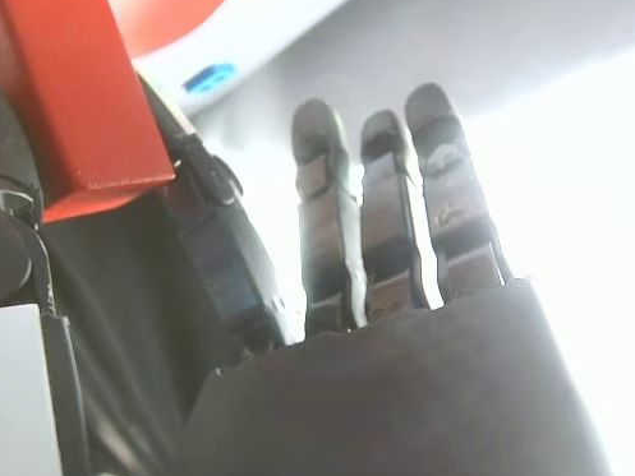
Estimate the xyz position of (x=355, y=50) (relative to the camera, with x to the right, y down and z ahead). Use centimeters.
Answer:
(3.1, -15.3, 35.5)

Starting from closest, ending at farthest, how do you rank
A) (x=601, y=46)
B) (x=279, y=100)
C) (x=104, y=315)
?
(x=601, y=46) → (x=279, y=100) → (x=104, y=315)

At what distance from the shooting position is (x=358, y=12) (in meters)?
0.33

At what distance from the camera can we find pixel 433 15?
0.31m

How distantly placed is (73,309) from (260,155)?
0.41m

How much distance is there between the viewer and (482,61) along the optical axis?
0.31 metres

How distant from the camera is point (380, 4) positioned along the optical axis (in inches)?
12.68

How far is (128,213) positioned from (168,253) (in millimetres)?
90

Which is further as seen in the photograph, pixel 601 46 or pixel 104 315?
pixel 104 315

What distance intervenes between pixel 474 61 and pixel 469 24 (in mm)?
25

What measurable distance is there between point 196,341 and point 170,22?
62.6cm

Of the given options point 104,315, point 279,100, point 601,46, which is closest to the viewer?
point 601,46

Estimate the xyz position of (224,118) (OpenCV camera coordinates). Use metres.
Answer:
(-0.105, -0.135, 0.484)

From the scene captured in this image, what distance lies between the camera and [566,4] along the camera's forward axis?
0.855 feet

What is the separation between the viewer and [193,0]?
0.630 ft

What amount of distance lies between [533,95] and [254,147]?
0.29 metres

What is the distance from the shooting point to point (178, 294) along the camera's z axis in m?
0.73

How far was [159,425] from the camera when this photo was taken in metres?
0.70

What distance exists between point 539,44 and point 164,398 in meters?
0.71

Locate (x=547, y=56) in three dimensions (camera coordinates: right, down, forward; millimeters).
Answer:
(151, -119, 284)

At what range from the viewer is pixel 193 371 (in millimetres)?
735
